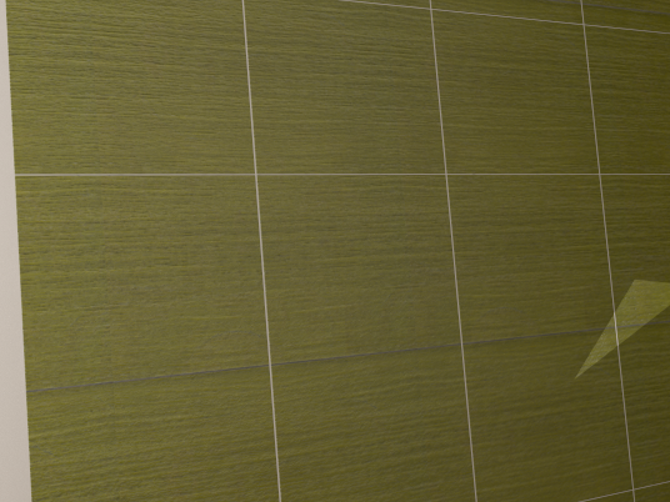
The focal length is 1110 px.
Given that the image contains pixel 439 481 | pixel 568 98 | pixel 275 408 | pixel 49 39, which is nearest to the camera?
pixel 49 39

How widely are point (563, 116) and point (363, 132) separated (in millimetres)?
644

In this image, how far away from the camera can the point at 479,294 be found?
8.89 ft

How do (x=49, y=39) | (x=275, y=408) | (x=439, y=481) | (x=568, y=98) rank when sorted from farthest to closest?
(x=568, y=98), (x=439, y=481), (x=275, y=408), (x=49, y=39)

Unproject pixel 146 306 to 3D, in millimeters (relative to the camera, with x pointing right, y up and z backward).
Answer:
(-379, -111, -2261)

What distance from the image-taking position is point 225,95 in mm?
2397

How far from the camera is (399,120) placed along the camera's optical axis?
2.63 metres

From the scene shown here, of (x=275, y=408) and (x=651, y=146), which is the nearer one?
(x=275, y=408)

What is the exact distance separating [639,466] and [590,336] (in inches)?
14.8

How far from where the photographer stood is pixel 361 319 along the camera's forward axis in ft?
8.29

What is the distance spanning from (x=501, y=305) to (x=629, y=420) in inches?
20.4

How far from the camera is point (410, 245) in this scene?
2.61 metres

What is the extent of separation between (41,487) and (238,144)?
0.81m

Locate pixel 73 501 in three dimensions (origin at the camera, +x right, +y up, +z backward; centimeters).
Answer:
(-50, -47, -215)

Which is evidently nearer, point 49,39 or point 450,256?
point 49,39

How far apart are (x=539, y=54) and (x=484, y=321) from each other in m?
0.74

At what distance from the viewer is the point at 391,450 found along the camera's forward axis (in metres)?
2.53

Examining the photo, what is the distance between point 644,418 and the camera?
9.71 feet

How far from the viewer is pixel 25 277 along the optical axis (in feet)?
7.02

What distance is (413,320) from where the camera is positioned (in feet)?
8.52

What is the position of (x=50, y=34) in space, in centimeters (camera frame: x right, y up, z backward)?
(-56, 43, -221)

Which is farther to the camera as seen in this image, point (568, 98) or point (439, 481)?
point (568, 98)

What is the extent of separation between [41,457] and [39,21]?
2.77 ft
